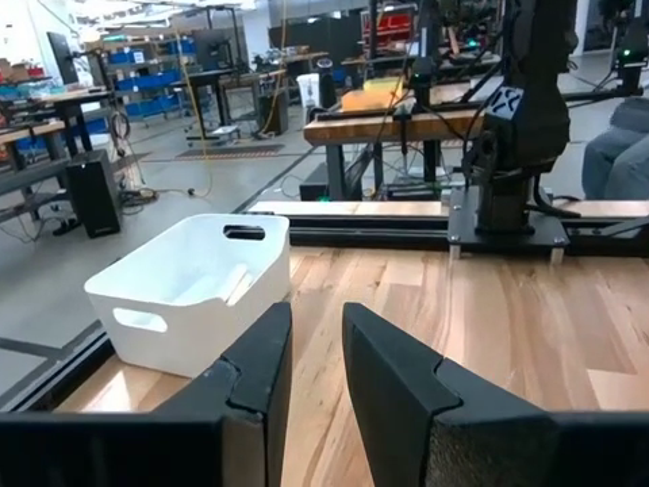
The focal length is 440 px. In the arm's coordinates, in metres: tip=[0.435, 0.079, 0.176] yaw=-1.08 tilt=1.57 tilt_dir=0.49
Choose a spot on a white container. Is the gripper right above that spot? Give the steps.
White container: at (187, 291)
Where the gripper would land: below the picture
Error right in the picture ≈ -0.143 m
Error up in the picture ≈ 0.373 m
Picture right, in the arm's axes = (cos(yaw), sin(yaw)) = (cos(-1.08), sin(-1.08)) = (0.471, -0.882)
Picture up, in the arm's axes = (-sin(yaw), cos(yaw)) = (0.882, 0.471)
Move = error right · picture right + error up · picture up = -0.143 · (0.471, -0.882) + 0.373 · (0.882, 0.471) = (0.262, 0.302) m
Goal = tip + move = (0.435, 0.079) + (0.262, 0.302) = (0.697, 0.381) m
Distance to move = √(0.262² + 0.302²) = 0.400 m
Lined up (within 0.02 m)? 0.400 ≥ 0.02, so no
